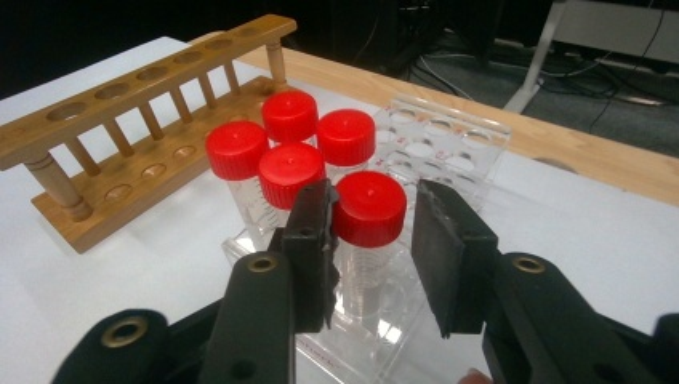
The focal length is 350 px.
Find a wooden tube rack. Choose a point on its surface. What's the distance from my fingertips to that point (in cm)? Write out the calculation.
Where the fingertips would meet: pixel (366, 211), depth ≈ 11.2 cm
Wooden tube rack: pixel (90, 204), depth ≈ 25.5 cm
Forward = object depth − fingertip depth = 25.5 − 11.2 = 14.3 cm
Right of the fingertips ≈ -19.2 cm
Down from the fingertips ≈ 0.3 cm
Total distance = √(forward² + right² + down²) = √(14.3² + (-19.2)² + 0.3²) = 23.9 cm
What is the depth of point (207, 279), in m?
0.224
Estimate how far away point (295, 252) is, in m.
0.069
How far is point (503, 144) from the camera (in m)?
0.197
